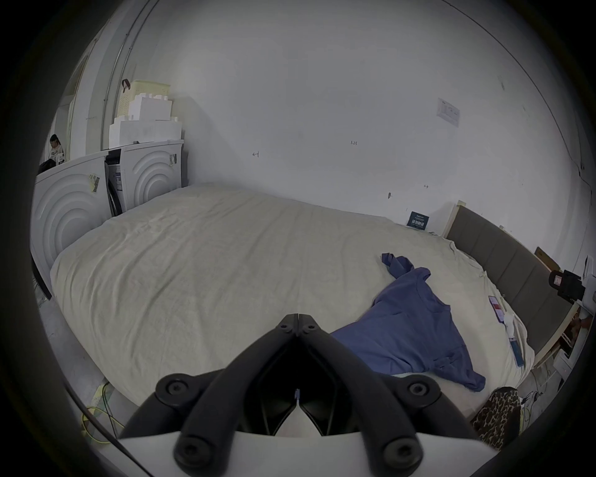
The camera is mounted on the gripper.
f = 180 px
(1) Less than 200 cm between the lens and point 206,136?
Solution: Yep
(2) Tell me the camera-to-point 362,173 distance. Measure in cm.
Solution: Approx. 108.3 cm
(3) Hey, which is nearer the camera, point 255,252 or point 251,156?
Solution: Point 255,252
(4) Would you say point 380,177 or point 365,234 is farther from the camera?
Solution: Point 380,177
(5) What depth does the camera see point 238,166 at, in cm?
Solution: Approx. 118.0 cm
